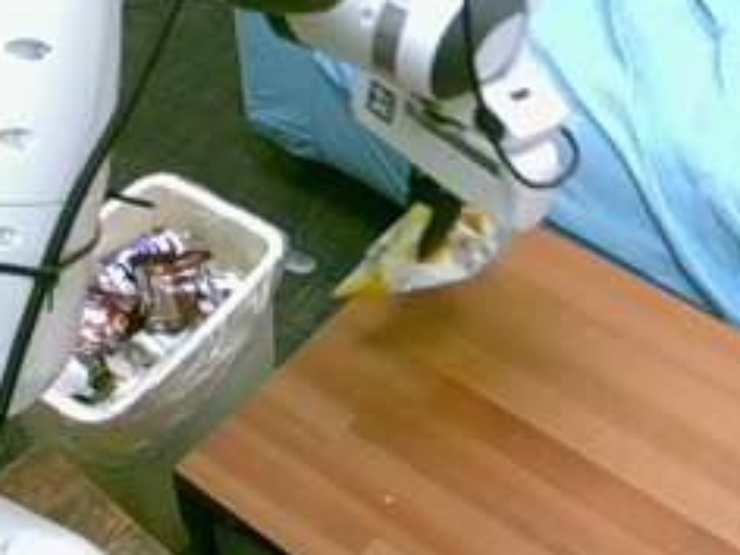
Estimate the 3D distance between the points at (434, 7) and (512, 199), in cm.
19.7
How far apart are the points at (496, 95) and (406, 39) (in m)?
0.132
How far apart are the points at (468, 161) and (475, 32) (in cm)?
18.3
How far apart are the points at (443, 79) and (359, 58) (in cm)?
6.6
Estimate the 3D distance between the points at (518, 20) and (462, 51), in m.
0.059
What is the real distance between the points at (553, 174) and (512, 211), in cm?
4.3
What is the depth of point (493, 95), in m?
0.929
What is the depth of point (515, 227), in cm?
96.8
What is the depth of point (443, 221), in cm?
104.6
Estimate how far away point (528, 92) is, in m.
0.942
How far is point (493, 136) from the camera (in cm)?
92.9
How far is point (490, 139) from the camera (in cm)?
93.3
